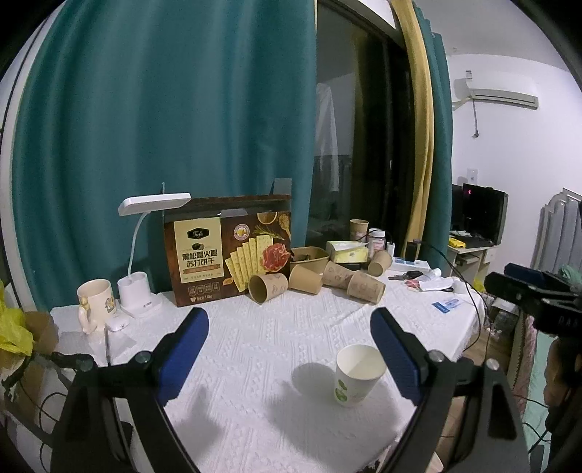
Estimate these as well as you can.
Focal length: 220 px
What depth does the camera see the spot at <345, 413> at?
~25.4 cm
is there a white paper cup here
Yes
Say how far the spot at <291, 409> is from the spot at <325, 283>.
~40.0 cm
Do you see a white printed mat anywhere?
No
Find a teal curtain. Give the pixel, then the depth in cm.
<163, 127>, 44.6 cm
